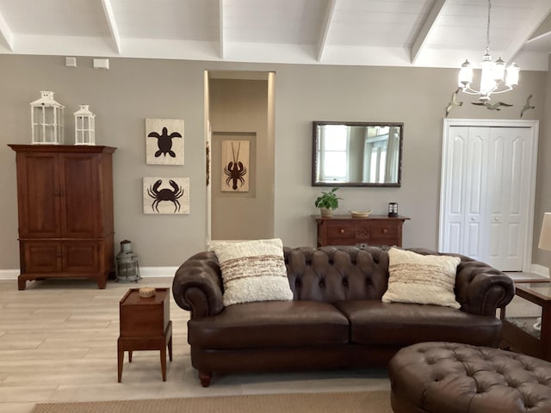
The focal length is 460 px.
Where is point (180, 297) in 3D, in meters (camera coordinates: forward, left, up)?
(2.96, 0.61, -0.59)

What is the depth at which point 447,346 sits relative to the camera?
101 inches

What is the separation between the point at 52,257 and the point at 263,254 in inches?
123

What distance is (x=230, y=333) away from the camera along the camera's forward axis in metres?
2.90

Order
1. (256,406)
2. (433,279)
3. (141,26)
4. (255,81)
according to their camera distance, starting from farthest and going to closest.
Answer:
(255,81) → (141,26) → (433,279) → (256,406)

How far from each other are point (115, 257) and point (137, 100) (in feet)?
6.52

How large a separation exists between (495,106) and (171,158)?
4.04 metres

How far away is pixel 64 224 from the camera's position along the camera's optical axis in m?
5.29

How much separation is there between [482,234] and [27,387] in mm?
5604

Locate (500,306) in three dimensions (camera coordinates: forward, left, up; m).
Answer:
(3.13, -1.54, -0.68)

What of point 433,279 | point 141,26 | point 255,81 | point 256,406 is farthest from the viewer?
point 255,81

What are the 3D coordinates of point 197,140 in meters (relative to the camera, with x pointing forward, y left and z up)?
(5.88, 1.00, 0.84)

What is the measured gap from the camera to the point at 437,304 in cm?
322

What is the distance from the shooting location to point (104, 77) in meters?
5.69

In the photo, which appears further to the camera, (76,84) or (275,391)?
(76,84)

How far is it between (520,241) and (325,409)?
4801 millimetres

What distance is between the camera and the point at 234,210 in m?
8.73

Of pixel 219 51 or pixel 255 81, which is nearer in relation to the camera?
pixel 219 51

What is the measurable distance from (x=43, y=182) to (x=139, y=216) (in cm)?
118

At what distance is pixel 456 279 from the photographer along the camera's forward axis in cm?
336

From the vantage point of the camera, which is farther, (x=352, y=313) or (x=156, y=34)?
(x=156, y=34)

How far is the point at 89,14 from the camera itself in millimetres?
5230

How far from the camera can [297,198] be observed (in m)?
6.02
